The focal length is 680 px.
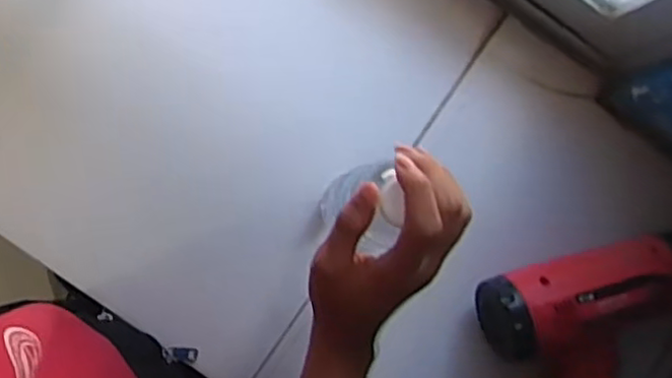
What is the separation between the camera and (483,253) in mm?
605

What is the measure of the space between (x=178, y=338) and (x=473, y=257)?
0.878 feet

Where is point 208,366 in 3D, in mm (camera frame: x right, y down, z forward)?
(-112, 155, 581)

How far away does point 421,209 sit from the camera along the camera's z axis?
15.31 inches

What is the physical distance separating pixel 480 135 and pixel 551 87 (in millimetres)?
78

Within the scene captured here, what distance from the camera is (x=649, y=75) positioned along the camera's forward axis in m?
0.575

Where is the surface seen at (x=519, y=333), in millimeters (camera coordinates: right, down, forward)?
(141, 113, 547)

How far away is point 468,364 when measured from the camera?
61.1 centimetres

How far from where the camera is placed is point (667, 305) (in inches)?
23.05

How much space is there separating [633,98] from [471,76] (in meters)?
0.133

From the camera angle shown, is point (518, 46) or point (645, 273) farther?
point (518, 46)

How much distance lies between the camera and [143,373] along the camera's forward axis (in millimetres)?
552

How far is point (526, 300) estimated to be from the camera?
556 millimetres

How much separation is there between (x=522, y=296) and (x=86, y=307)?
0.356 metres

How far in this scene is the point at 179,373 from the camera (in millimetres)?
568

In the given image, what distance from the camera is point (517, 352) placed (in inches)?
21.87

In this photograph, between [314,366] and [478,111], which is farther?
[478,111]

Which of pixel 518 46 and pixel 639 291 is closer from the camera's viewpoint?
pixel 639 291

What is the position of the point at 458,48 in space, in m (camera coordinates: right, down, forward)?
(0.105, -0.123, 0.625)

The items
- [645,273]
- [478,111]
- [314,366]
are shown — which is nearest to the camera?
[314,366]

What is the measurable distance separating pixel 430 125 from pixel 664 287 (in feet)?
0.738

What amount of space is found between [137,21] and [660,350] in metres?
0.528

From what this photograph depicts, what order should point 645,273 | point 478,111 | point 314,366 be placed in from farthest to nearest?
point 478,111
point 645,273
point 314,366
